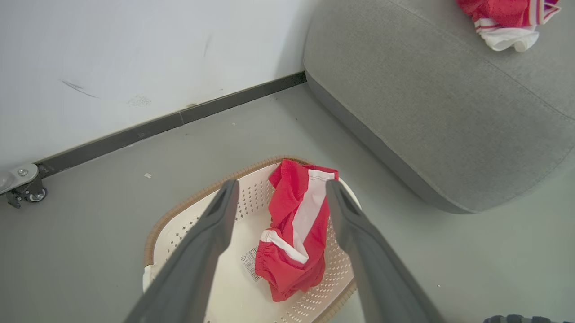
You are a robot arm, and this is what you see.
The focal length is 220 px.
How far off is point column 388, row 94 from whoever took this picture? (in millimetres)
Around 444 millimetres.
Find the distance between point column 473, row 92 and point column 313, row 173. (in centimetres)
Approximately 28.2 centimetres.
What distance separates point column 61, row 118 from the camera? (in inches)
Roughly 16.3 inches from the viewpoint.
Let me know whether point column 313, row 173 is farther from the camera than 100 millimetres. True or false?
true
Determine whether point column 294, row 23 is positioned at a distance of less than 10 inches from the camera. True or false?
false
